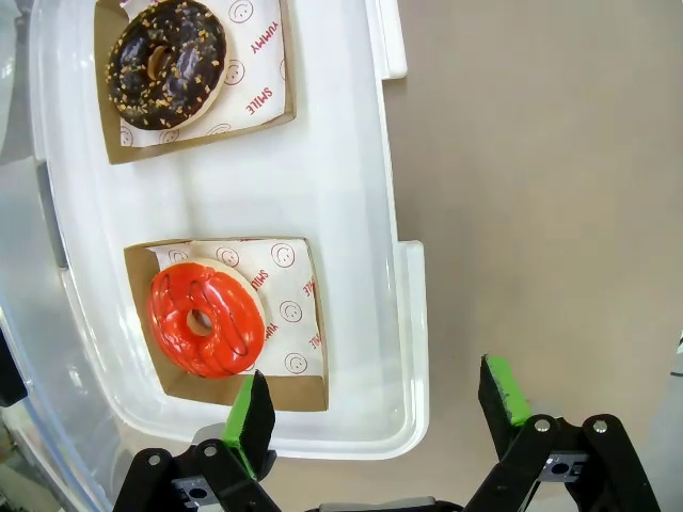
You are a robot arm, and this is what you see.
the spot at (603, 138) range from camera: 8.4 in
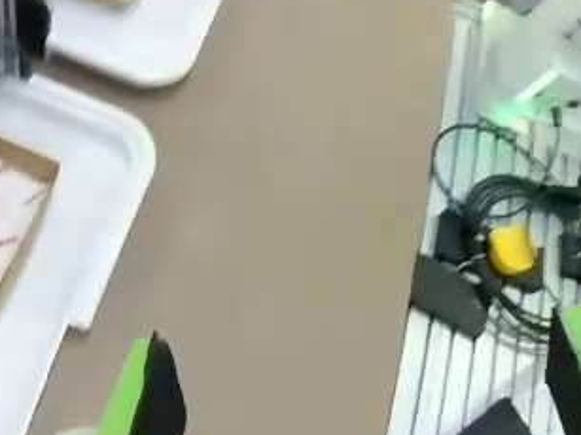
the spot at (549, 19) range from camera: 32.9 in
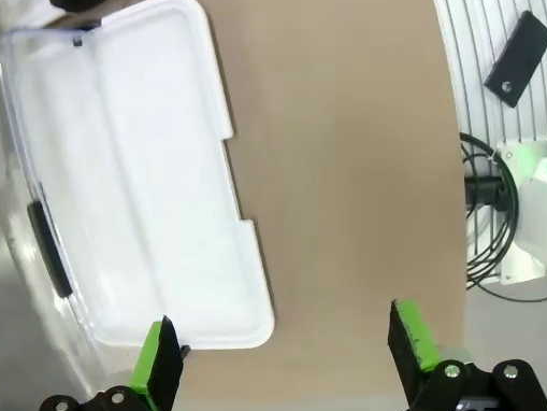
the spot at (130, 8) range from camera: 15.4 in
